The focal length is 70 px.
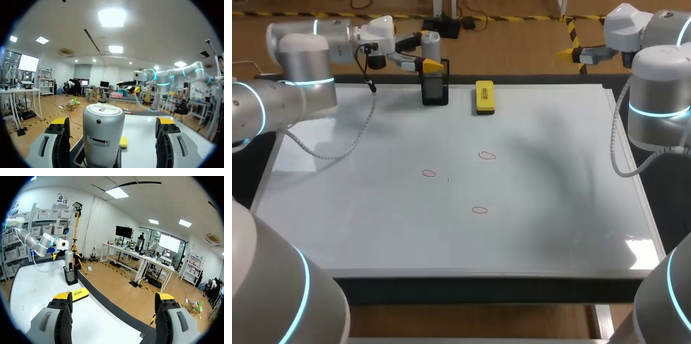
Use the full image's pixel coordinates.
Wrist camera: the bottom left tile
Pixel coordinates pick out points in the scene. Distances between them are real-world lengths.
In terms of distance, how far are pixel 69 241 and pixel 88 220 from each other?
1.073 metres

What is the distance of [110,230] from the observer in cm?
331.7

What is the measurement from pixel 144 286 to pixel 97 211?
315.1 cm

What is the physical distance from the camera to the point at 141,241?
12.751 ft

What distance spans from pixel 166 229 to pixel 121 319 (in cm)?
596.4

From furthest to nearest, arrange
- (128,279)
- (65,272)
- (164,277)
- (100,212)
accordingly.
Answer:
(100,212), (164,277), (128,279), (65,272)

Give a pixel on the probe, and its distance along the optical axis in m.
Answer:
(69, 261), 0.342 m

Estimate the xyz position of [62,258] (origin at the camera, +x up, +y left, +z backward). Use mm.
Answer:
(36, 573, -673)

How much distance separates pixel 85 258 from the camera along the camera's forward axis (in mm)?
2788

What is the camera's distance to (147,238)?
5.166 metres

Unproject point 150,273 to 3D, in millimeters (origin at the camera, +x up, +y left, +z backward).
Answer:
(-443, -1397, -2502)

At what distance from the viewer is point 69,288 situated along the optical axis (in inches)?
13.71

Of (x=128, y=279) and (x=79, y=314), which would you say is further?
(x=128, y=279)

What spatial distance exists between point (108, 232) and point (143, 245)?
11.380 ft

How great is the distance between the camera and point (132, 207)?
283.7 centimetres

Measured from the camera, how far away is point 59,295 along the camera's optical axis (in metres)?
0.072

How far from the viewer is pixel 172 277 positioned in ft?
8.492

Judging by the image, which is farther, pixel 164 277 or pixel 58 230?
pixel 164 277
